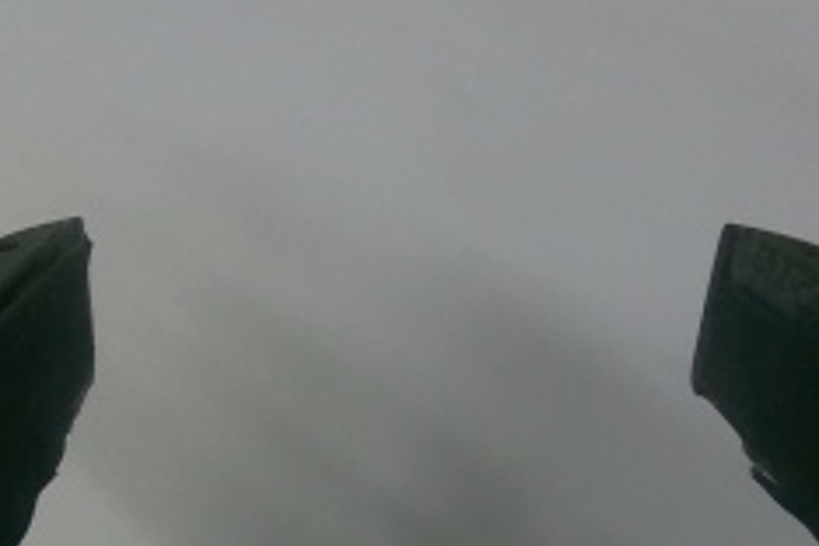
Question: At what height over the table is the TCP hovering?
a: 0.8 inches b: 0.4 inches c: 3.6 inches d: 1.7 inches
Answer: c

